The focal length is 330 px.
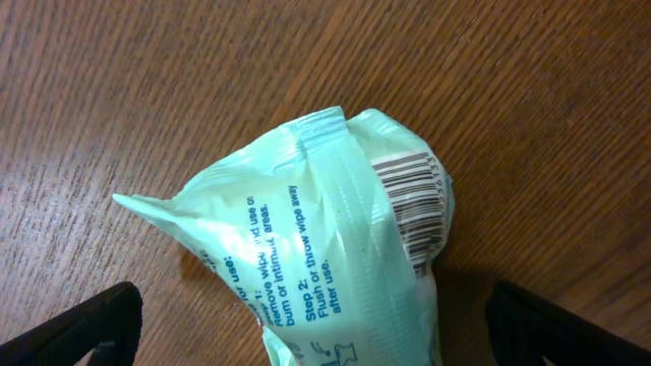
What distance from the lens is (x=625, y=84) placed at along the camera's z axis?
0.281ft

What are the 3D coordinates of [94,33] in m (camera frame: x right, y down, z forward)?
(-0.063, -0.041, 0.088)

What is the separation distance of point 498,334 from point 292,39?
92 millimetres

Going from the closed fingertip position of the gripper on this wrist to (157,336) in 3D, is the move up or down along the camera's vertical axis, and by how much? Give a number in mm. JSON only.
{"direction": "down", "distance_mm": 20}

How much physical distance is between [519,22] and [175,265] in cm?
12.2

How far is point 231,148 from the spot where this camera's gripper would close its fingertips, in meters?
0.05

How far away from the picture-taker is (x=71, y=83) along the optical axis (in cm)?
9.3

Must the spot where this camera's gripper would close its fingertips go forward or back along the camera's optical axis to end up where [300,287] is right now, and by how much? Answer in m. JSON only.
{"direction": "back", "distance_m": 0.036}

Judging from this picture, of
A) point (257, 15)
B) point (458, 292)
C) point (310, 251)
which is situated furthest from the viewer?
point (458, 292)

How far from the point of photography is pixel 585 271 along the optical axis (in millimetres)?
102

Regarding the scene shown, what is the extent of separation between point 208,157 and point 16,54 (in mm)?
59

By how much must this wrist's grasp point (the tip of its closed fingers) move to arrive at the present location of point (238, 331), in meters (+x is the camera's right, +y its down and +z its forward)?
(-0.030, 0.018, 0.019)

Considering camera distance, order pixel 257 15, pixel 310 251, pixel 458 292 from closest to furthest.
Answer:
pixel 310 251 < pixel 257 15 < pixel 458 292

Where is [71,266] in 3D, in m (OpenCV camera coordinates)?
(-0.085, 0.028, 0.110)

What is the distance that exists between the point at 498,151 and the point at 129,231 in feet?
0.38

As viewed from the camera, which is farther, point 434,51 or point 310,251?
point 434,51

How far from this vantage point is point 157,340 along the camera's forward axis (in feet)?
0.38

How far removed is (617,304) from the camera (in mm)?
104

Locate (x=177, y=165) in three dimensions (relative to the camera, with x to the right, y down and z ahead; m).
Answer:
(-0.044, -0.006, 0.098)

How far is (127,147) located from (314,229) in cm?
7.0

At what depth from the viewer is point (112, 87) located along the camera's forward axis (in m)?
0.09

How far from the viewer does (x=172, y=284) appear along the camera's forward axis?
110 mm

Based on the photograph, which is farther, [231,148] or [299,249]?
[231,148]

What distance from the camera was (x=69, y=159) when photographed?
0.10 meters

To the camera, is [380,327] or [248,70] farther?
[248,70]

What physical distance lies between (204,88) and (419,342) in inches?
3.21

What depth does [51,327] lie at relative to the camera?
2.54 inches
